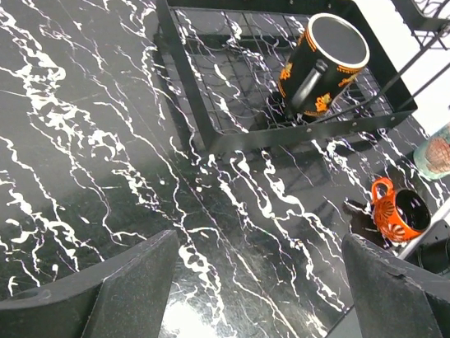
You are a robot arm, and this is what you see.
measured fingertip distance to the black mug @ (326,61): 14.4in.
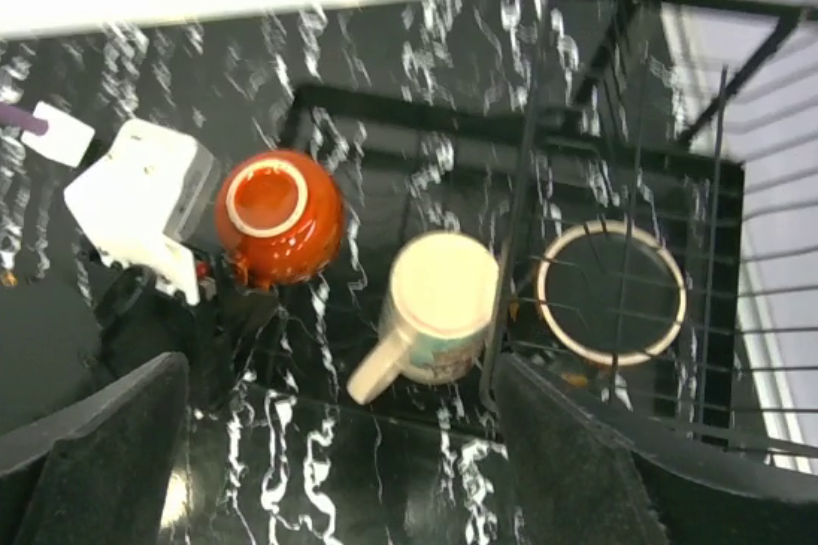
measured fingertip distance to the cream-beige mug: 9.4in.
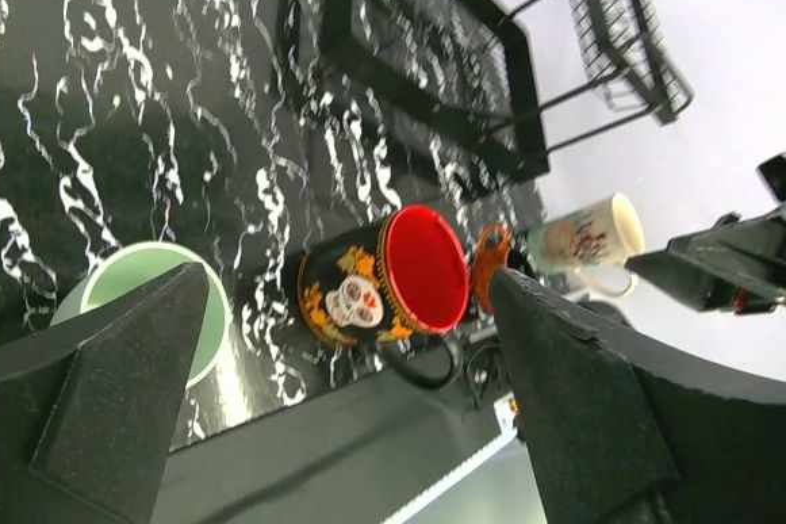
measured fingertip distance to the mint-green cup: 7.3in.
